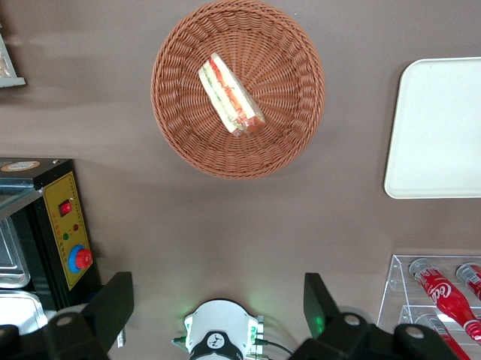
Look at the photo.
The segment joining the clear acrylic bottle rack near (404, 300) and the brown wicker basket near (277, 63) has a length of 62.9 centimeters.
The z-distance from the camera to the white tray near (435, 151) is 56.3 centimeters.
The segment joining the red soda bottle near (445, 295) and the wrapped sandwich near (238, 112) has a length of 52.1 centimeters.
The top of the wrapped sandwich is 12.9 centimeters above the work surface.
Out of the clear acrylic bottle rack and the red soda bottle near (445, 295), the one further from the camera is the clear acrylic bottle rack.
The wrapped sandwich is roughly 5.5 centimeters across.
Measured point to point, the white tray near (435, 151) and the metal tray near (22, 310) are 91.6 centimeters apart.
